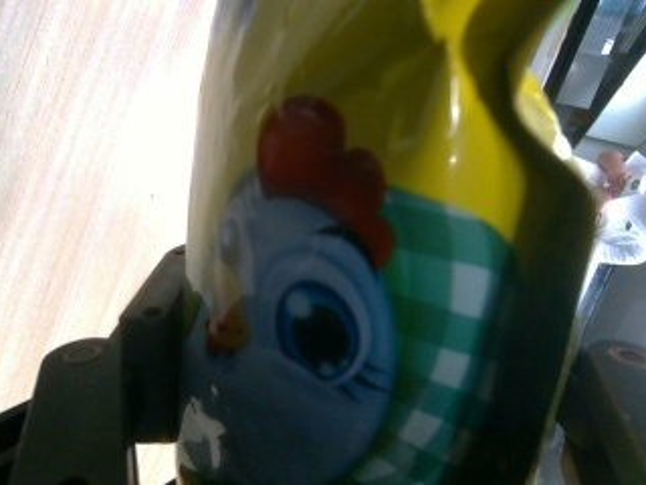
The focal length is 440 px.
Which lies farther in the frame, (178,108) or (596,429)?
(178,108)

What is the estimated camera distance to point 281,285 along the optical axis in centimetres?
6.0

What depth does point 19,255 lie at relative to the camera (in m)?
0.176

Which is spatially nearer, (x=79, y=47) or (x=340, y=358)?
(x=340, y=358)

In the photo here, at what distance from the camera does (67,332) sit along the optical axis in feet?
0.712

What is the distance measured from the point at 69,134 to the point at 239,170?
0.150 metres

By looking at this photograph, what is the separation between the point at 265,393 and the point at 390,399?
18 mm

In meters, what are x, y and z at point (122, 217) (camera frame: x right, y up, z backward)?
(-0.104, 0.013, -0.219)

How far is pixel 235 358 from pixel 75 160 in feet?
0.522

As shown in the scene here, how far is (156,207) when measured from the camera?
240 millimetres

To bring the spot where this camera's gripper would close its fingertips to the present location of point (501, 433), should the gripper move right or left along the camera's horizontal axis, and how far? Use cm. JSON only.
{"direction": "right", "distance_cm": 2.6}

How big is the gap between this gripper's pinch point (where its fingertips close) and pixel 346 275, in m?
0.056

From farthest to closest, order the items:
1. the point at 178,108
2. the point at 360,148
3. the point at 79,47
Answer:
the point at 178,108 > the point at 79,47 > the point at 360,148

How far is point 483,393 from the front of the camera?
2.44 inches

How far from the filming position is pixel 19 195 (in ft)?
0.542

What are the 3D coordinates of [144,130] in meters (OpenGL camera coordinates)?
(-0.088, 0.056, -0.210)

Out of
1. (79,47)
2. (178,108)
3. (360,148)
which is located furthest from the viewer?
(178,108)

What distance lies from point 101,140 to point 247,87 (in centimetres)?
15.8

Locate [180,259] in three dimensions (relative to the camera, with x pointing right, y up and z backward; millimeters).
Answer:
(-32, -4, -95)

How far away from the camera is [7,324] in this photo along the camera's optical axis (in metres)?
0.184

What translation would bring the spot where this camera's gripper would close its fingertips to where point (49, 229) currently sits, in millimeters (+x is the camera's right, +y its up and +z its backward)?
(-120, 12, -71)

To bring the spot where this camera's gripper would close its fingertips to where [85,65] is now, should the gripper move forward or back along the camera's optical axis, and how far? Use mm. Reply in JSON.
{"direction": "forward", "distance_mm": 55}

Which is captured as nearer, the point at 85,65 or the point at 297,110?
the point at 297,110

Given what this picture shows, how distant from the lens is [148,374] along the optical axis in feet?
0.239

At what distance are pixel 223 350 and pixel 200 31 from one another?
0.200 metres

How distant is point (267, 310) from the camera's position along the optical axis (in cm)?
6.1
